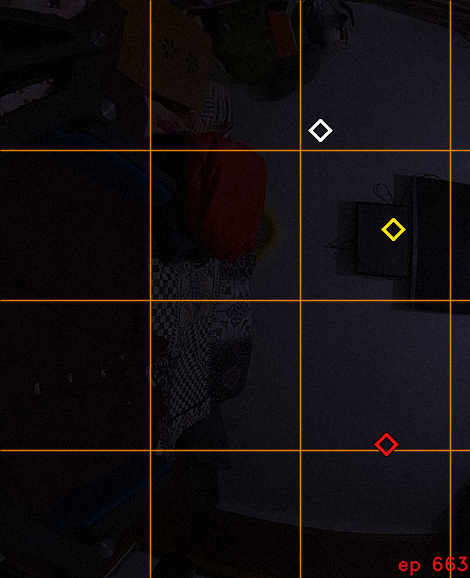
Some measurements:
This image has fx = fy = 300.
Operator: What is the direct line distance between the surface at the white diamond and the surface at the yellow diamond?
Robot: About 0.71 m, straight-line.
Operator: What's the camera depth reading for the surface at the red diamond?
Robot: Roughly 1.54 m from the viewpoint.
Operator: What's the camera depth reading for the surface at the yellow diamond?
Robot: It's roughly 1.38 m from the lens.
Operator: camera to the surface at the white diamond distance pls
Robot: Roughly 1.52 m from the viewpoint.
